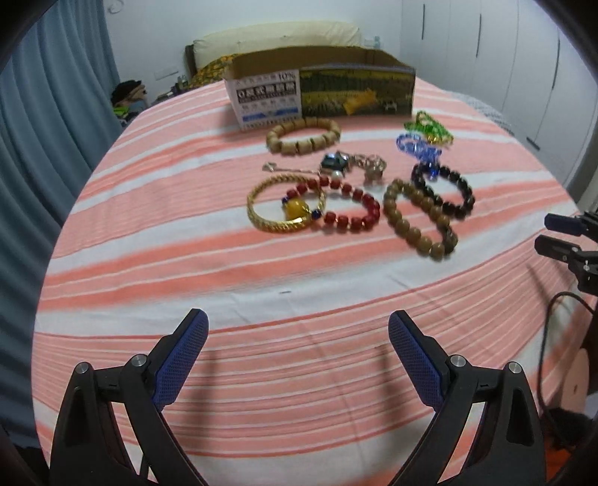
1. Need depth of the cardboard box at x=321, y=89 from the camera.
A) 0.143 m
B) 0.255 m
C) 0.454 m
B)
2. What's the depth to the spot at x=369, y=248?
A) 0.163 m
B) 0.289 m
A)
3. How far off is the spot at x=447, y=83 from whoever took this picture?
A) 2.068 m
B) 1.445 m
B)
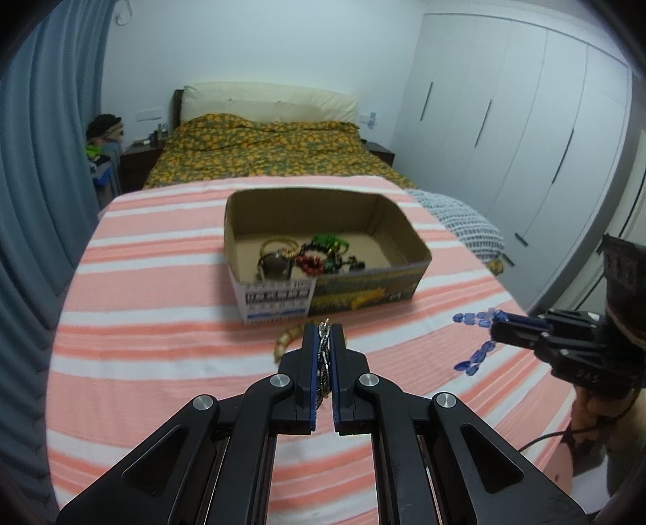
4. Need depth of the open cardboard box at x=327, y=283 from the camera.
A) 0.550 m
B) 0.297 m
B)
5. What's the depth to the spot at x=212, y=75?
A) 0.994 m
B) 2.362 m
C) 1.532 m
D) 3.642 m
C)
6. How far off is the spot at x=195, y=114 from whoever took this picture?
A) 0.924 m
B) 1.592 m
B)
